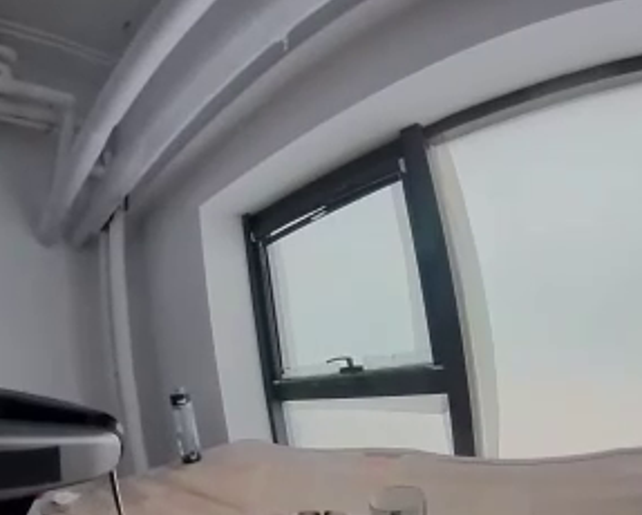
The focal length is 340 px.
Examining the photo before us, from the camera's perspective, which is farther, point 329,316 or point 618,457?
point 329,316

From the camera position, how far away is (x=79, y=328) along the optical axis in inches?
75.12

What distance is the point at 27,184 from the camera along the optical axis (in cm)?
193.7

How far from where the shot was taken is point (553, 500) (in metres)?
0.392

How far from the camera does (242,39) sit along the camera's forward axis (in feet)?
3.248

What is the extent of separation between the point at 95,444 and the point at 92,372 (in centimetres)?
229.3

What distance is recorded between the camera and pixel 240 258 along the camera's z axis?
1.690m

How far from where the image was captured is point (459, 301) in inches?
42.31

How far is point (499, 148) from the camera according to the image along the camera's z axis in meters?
1.139

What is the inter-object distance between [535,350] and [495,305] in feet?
0.657

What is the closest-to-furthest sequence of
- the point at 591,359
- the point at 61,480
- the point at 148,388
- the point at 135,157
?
the point at 61,480 → the point at 591,359 → the point at 135,157 → the point at 148,388

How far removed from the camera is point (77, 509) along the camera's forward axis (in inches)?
22.43

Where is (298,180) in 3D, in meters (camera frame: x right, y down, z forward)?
(-0.099, -0.348, 1.549)

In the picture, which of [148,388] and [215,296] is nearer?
[215,296]

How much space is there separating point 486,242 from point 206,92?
1103mm

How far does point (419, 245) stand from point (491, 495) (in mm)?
840

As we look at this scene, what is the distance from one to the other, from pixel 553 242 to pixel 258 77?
3.855 ft

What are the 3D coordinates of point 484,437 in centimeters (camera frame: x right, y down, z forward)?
(57.3, 59.3, 97.7)

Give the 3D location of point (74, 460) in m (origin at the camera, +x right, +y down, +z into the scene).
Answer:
(-0.124, 0.092, 0.124)

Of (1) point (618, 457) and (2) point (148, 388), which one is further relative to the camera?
(2) point (148, 388)

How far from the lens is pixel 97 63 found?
1.894 meters

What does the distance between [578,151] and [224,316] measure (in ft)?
4.982

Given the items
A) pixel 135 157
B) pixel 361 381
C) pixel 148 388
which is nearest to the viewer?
pixel 361 381
